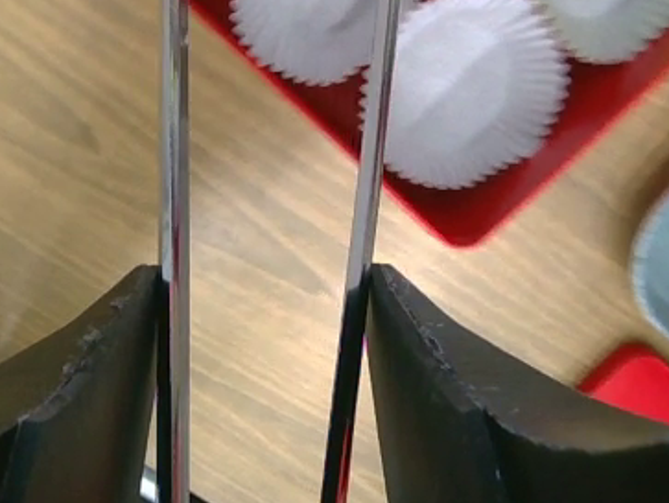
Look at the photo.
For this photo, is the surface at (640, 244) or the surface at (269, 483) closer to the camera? the surface at (640, 244)
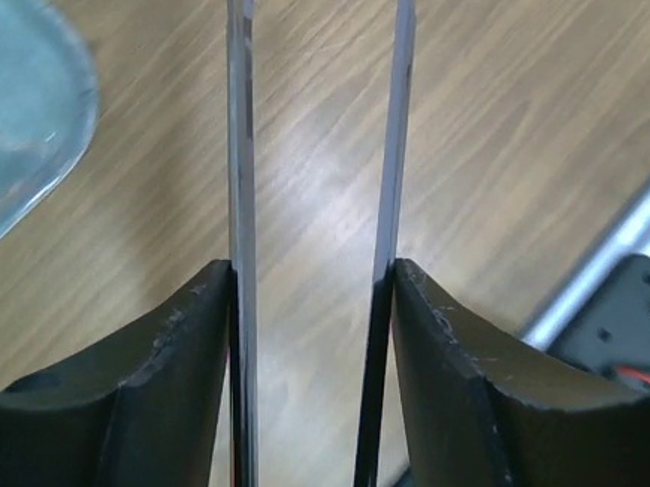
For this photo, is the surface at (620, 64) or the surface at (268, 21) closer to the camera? the surface at (268, 21)
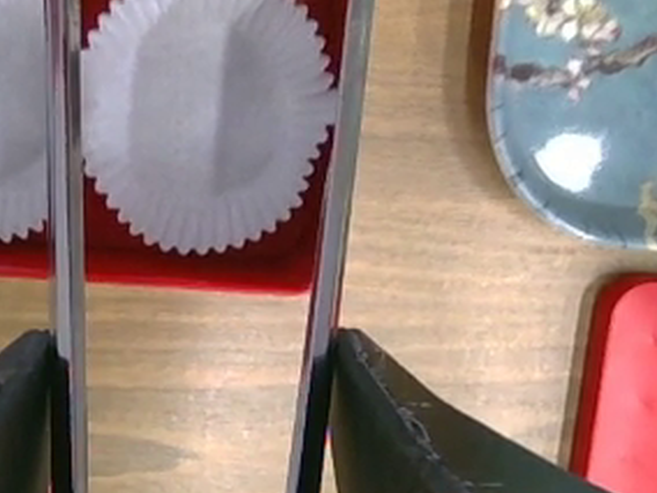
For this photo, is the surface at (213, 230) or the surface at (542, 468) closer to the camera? the surface at (542, 468)
